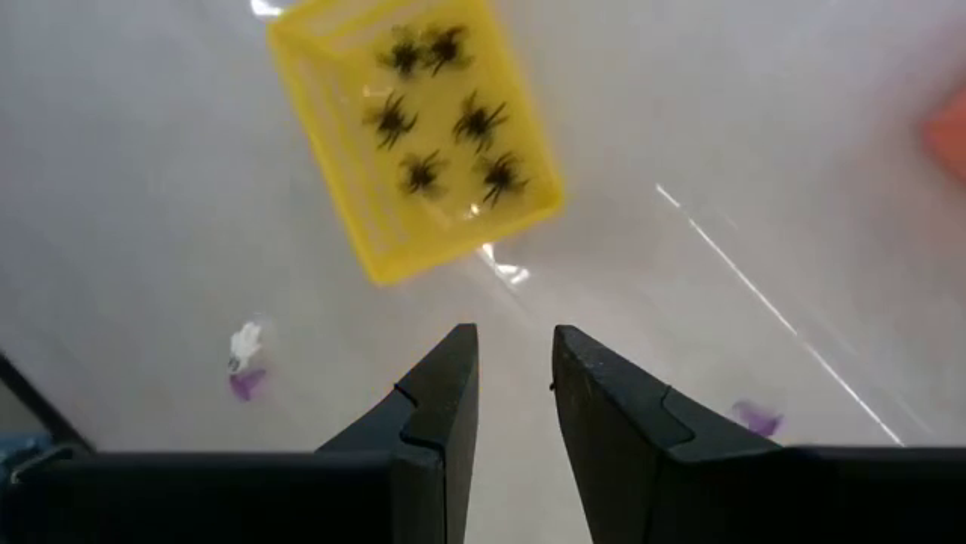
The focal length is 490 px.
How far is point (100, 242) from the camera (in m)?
0.36
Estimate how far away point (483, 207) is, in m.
0.30
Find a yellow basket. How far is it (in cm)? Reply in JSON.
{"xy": [415, 129], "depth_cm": 30.1}
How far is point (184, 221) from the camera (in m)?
0.34
